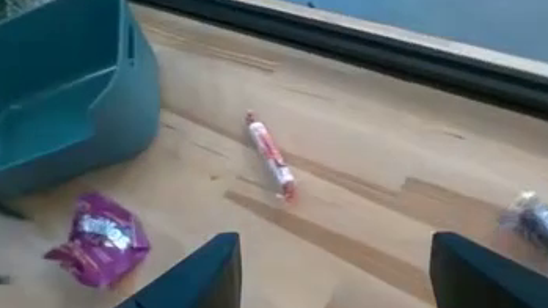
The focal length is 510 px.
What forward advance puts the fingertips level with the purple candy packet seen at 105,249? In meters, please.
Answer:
0.230 m
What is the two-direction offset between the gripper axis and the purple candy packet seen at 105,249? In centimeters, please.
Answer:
left 15.0 cm, down 13.1 cm
